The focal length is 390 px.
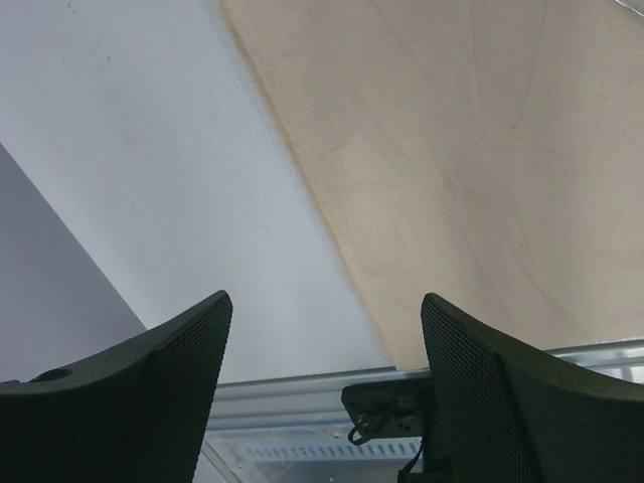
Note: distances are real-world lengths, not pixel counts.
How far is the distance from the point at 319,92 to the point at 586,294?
0.708 feet

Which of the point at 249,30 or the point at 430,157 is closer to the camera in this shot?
the point at 249,30

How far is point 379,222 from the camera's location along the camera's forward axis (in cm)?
25.7

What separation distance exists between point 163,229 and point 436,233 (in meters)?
0.20

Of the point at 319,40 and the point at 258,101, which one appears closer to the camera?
the point at 319,40

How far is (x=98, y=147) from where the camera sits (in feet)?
0.87

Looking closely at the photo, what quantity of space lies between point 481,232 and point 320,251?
0.11 m

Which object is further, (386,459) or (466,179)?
(386,459)

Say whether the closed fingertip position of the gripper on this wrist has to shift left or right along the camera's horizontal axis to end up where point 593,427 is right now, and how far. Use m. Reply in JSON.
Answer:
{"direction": "right", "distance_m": 0.037}

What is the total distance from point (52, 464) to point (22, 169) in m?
0.31

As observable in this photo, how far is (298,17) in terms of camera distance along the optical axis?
0.651ft

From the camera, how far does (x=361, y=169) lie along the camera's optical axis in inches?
9.39

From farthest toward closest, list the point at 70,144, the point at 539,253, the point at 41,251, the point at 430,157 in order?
the point at 41,251 → the point at 70,144 → the point at 539,253 → the point at 430,157

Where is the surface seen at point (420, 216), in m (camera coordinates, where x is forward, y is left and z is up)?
(0.249, -0.058, 0.017)

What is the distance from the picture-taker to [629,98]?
0.630ft

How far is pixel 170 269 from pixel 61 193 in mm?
97

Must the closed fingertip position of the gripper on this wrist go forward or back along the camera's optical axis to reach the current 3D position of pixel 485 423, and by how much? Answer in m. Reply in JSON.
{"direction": "back", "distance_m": 0.063}

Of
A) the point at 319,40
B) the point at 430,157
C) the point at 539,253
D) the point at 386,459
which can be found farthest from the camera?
the point at 386,459

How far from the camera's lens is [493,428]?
0.08 meters

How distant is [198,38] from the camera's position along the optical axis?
0.21 meters

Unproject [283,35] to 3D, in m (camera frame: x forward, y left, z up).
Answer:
(0.205, 0.024, 0.109)

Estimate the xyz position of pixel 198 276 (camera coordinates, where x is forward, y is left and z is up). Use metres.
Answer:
(0.316, 0.105, -0.026)

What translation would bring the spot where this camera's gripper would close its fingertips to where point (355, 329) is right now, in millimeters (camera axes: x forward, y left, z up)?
(167, -23, -48)

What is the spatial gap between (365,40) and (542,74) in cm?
9.0

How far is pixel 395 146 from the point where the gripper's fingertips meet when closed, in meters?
0.12

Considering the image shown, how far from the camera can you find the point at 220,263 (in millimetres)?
303

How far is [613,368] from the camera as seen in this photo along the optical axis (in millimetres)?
288
